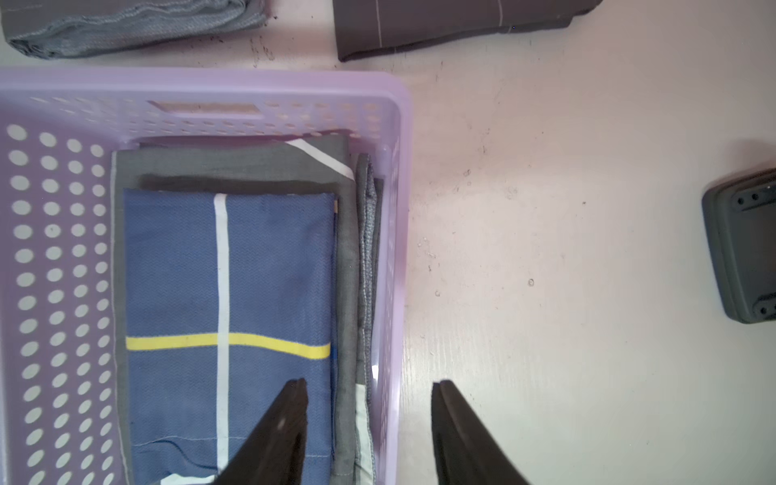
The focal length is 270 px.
Determine the vertical component, in the gripper camera image, of the grey cloth @ x=117, y=32's offset from the gripper's pointing line. A rough figure will do. Use a full sentence. Answer: Looking through the wrist camera, the vertical separation between the gripper's forward line and the grey cloth @ x=117, y=32 is 5 inches up.
Along the direction of approach, how far does the navy cloth @ x=281, y=228 lie ahead of the tips? A rough figure will do. Use a full sentence. Answer: Along where the gripper points, the separation between its tips and the navy cloth @ x=281, y=228 is 4 inches.
Up or down, in the image from the gripper's camera, to point the fingers at the navy cloth @ x=281, y=228? Use a full sentence. Answer: In the camera picture, the vertical way to aim at the navy cloth @ x=281, y=228 is up.
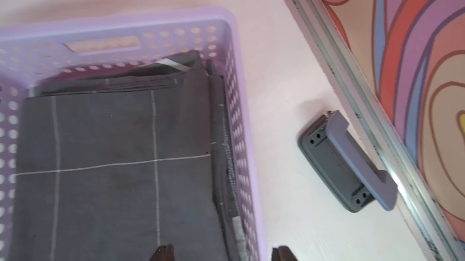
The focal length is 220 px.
Along the direction of approach, how far does the grey cloth @ x=113, y=195 lie ahead of the tips? A rough figure will do. Use a full sentence. Answer: Along where the gripper points, the separation between its tips and the grey cloth @ x=113, y=195 is 4 inches.
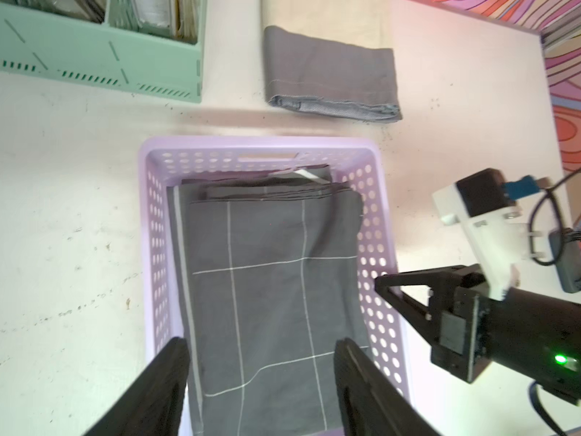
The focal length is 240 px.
Along the direction of approach, how far does the basket @ x=173, y=158 lie ahead of the tips? A rough figure will do. Use a full sentence. Answer: Along where the gripper points, the separation between its tips and the basket @ x=173, y=158 is 7 inches.
